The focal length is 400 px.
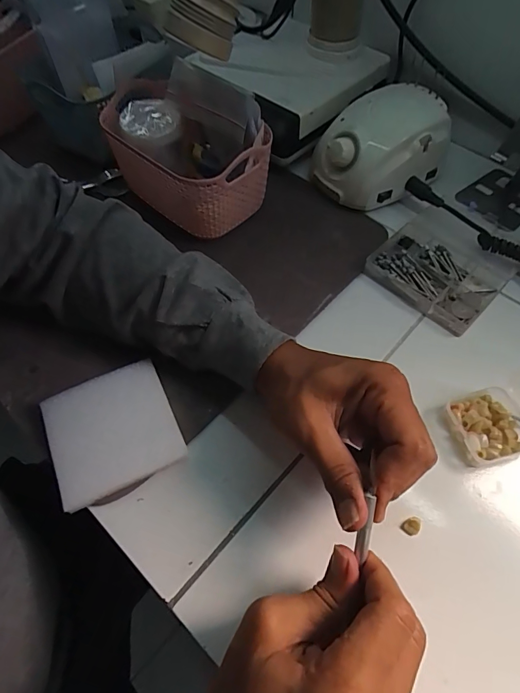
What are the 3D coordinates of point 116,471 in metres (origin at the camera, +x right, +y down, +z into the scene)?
(-0.108, 0.093, 0.302)

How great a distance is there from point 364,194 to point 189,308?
0.252 metres

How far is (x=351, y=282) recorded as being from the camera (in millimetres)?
409

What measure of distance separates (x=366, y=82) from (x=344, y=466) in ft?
1.579

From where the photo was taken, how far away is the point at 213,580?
281 mm

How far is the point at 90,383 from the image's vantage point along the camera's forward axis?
0.335 meters

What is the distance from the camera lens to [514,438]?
1.065 ft

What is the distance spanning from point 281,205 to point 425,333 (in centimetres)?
22.4

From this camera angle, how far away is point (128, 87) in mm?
441

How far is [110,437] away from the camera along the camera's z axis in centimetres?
31.6

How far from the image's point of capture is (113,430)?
319mm

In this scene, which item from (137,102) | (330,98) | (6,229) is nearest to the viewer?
(6,229)

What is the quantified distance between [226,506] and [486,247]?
366 millimetres

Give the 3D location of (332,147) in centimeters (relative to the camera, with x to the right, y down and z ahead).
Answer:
(7.7, -21.1, 42.7)

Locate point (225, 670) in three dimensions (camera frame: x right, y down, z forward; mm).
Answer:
(-19, 173, 216)

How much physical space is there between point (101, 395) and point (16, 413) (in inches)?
2.90

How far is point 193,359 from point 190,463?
8.4 cm

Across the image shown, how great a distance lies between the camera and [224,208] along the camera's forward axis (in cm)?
40.3

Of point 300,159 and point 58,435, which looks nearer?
point 58,435

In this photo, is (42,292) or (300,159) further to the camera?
(300,159)

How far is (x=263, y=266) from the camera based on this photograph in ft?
1.396

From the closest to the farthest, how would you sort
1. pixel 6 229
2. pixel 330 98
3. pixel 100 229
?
pixel 6 229
pixel 100 229
pixel 330 98

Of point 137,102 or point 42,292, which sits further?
point 137,102
